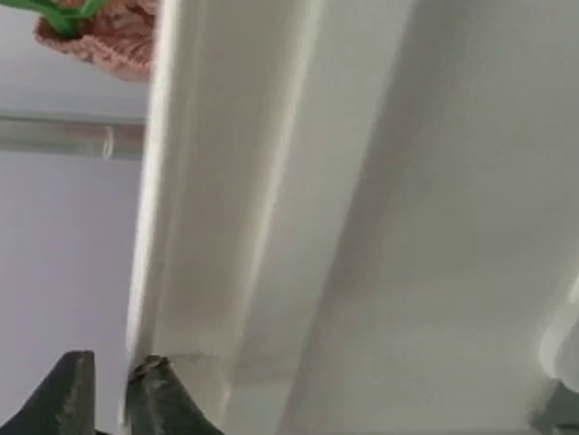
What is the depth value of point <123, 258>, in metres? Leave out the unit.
0.839
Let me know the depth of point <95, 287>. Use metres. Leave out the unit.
0.812
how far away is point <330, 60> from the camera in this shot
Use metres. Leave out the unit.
0.127
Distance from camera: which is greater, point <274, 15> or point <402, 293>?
point <402, 293>
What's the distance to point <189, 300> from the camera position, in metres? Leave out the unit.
0.143
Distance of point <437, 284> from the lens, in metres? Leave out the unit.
0.163
